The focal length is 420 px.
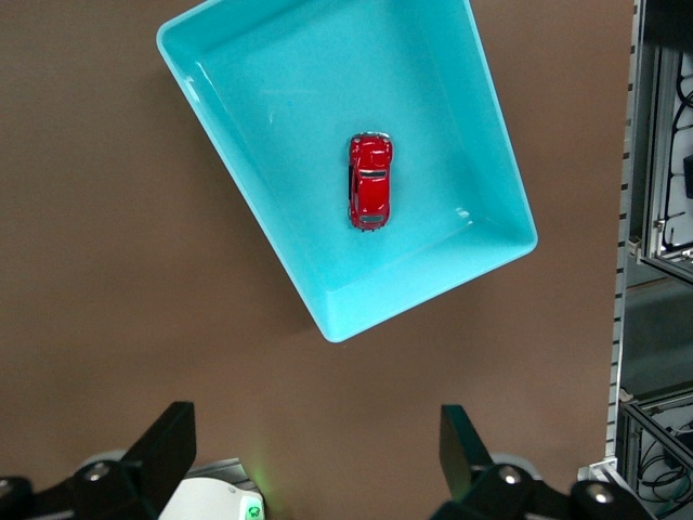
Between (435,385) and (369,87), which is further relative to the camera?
(435,385)

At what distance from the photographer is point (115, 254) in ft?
1.583

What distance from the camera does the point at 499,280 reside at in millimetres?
555

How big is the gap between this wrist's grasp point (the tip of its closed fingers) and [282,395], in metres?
0.445

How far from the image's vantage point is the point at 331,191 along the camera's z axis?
47.6 centimetres

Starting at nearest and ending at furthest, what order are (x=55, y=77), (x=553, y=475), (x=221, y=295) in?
(x=55, y=77) < (x=221, y=295) < (x=553, y=475)

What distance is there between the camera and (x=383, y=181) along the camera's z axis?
0.435 m

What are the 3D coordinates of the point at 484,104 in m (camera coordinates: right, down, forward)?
(0.122, -0.142, 0.376)

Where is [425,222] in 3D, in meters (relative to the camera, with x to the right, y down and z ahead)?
(0.090, -0.047, 0.500)

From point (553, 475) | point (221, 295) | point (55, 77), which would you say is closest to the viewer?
point (55, 77)

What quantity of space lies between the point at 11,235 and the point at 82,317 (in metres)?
0.118

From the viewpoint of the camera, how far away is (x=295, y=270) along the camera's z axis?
16.22 inches

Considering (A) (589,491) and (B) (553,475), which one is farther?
(B) (553,475)

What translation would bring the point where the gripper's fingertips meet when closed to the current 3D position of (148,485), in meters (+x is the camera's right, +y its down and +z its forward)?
(-0.045, 0.003, -0.048)

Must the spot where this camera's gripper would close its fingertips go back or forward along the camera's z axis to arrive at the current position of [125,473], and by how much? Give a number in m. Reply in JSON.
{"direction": "back", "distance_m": 0.058}

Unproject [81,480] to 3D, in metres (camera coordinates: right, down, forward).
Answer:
(-0.065, 0.054, 0.101)

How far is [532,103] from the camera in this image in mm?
477

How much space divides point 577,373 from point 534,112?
0.390m

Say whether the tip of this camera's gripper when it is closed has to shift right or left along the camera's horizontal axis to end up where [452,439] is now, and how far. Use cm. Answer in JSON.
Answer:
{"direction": "right", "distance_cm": 4.3}

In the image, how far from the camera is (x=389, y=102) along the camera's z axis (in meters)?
0.448

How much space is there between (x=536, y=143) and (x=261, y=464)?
57.4cm

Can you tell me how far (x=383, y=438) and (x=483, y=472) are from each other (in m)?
0.552

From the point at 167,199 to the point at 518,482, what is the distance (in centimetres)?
45.9

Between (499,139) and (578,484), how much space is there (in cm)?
33.2

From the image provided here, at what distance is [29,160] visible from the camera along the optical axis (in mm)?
435

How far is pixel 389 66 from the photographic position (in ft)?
1.429

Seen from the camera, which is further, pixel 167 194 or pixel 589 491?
pixel 167 194
